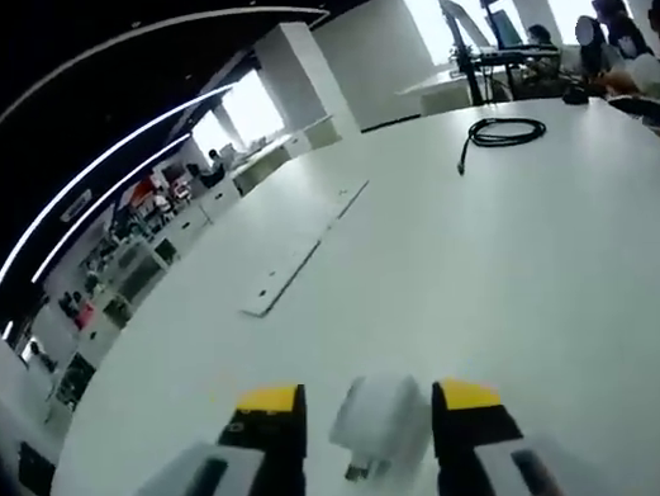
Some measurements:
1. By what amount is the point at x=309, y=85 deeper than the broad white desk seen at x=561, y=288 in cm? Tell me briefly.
Roughly 378.1 cm.
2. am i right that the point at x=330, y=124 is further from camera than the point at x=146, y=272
Yes.
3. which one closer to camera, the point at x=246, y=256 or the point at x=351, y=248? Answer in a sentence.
It's the point at x=351, y=248.
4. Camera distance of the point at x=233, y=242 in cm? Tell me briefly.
Roughly 56.4 cm.
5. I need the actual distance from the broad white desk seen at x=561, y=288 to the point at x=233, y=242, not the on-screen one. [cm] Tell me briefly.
Estimated: 57.2 cm.
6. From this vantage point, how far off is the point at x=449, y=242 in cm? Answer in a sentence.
I'd say 23.7 cm.
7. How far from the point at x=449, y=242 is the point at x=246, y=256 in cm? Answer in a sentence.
It's about 34.2 cm.
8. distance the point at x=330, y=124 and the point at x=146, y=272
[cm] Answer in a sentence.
I'd say 367.0 cm.
